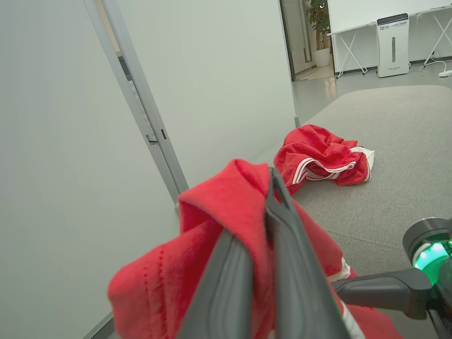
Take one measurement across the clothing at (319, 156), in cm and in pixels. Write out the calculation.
Actual size ≈ 21.5 cm
Edges: (274, 163), (366, 149)
Apparent size = sqrt((366 - 274)^2 + (163 - 149)^2) = 93 px
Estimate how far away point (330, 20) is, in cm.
320.5
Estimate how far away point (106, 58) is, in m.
0.625
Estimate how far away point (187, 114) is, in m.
0.846
